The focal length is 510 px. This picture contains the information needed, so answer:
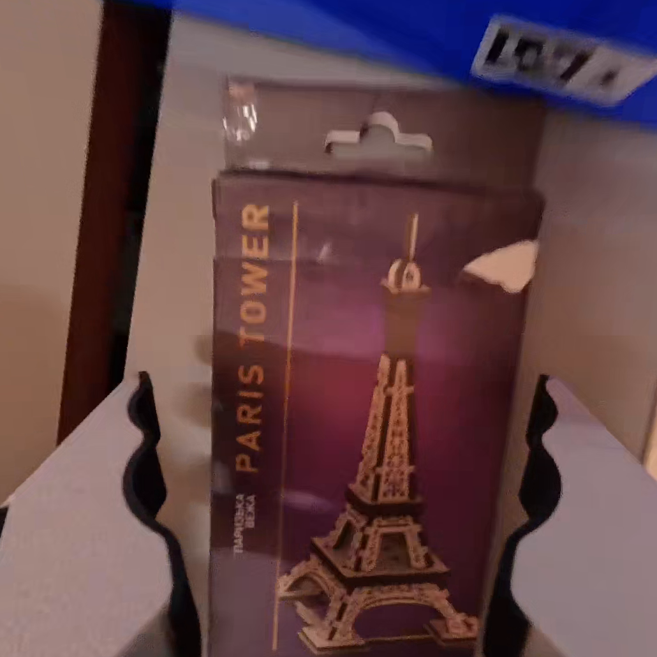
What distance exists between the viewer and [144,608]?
6.4 cm

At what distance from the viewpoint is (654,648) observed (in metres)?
0.057

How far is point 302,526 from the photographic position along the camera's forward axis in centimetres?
15.8

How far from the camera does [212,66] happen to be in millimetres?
175

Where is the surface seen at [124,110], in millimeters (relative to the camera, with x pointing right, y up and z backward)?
(-62, 63, -178)

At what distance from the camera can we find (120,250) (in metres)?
0.183

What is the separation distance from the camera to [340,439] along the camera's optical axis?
15.6 centimetres

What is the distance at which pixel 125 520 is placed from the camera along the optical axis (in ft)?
0.264

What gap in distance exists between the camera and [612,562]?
7.0cm

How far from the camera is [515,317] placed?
151 mm
